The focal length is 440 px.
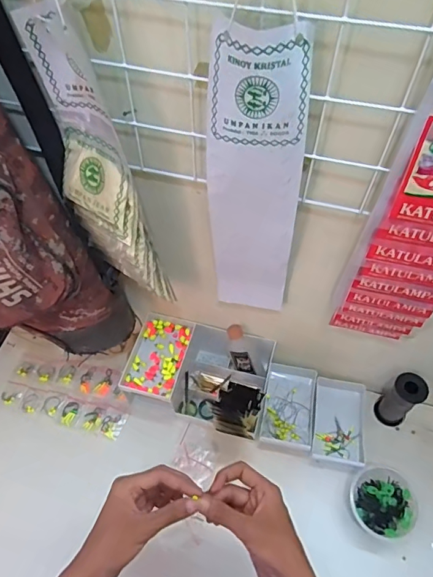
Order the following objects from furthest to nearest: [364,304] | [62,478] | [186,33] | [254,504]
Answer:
[62,478], [364,304], [254,504], [186,33]

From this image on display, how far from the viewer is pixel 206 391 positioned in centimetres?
77.8

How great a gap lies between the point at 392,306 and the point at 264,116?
0.951 ft

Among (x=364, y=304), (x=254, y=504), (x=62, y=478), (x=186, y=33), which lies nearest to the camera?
(x=186, y=33)

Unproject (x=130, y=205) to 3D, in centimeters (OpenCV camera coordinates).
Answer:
(-9.1, -8.7, 45.8)

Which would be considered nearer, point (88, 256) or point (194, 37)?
point (194, 37)

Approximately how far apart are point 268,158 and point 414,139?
12.2 cm

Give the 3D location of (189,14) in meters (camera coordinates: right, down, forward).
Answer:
(-0.021, -0.214, 0.339)

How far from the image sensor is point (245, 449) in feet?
2.396

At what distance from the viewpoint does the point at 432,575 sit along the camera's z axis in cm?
61.8

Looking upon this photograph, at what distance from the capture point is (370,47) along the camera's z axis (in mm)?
327

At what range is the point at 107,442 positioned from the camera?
73.4cm

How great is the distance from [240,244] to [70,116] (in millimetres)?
228

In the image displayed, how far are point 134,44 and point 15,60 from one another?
121 millimetres

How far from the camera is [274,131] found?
374mm

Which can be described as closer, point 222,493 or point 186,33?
point 186,33

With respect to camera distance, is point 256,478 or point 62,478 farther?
point 62,478

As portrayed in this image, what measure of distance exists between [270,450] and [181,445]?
0.490 ft

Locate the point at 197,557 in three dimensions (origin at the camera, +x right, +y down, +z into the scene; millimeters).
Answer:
(-28, 397, 643)

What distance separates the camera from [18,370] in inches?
31.62

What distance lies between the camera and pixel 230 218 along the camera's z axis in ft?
1.590

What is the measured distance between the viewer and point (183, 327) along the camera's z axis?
2.490 ft

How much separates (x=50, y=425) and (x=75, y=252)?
367 mm
